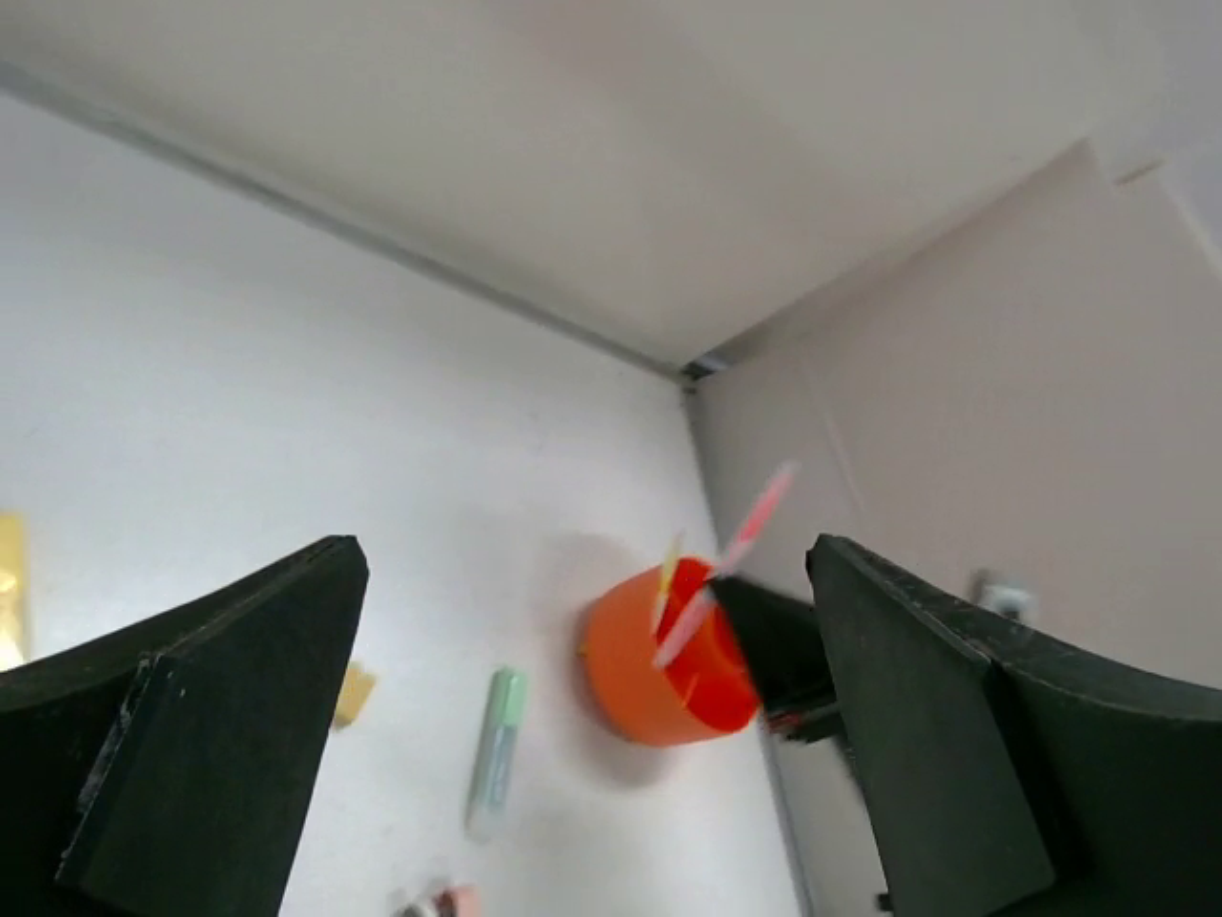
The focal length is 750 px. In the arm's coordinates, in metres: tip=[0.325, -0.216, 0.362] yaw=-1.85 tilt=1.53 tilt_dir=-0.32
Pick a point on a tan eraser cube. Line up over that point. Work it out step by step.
Tan eraser cube: pixel (358, 688)
Spot straight below the gripper: (67, 810)
Offset right in the picture ≈ 0.127 m
Offset up in the picture ≈ 0.088 m
Picture right, in the arm's axes = (cos(yaw), sin(yaw)) = (cos(-1.85), sin(-1.85)) = (-0.276, -0.961)
Picture up, in the arm's axes = (-sin(yaw), cos(yaw)) = (0.961, -0.276)
Move = offset right × picture right + offset up × picture up = 0.127 × (-0.276, -0.961) + 0.088 × (0.961, -0.276) = (0.050, -0.146) m
Goal = tip + move = (0.325, -0.216) + (0.050, -0.146) = (0.375, -0.362) m
Distance to move = √(0.050² + (-0.146)²) = 0.154 m
Lined up to begin with (within 0.02 m)? 0.154 ≥ 0.02, so no
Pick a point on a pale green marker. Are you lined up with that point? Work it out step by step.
Pale green marker: pixel (506, 696)
Spot straight below the gripper: (67, 810)
Offset right in the picture ≈ 0.244 m
Offset up in the picture ≈ 0.113 m
Picture right, in the arm's axes = (cos(yaw), sin(yaw)) = (cos(-1.85), sin(-1.85)) = (-0.276, -0.961)
Picture up, in the arm's axes = (-sin(yaw), cos(yaw)) = (0.961, -0.276)
Move = offset right × picture right + offset up × picture up = 0.244 × (-0.276, -0.961) + 0.113 × (0.961, -0.276) = (0.041, -0.266) m
Goal = tip + move = (0.325, -0.216) + (0.041, -0.266) = (0.366, -0.482) m
Distance to move = √(0.041² + (-0.266)²) = 0.269 m
Lined up (within 0.02 m)? 0.269 ≥ 0.02, so no
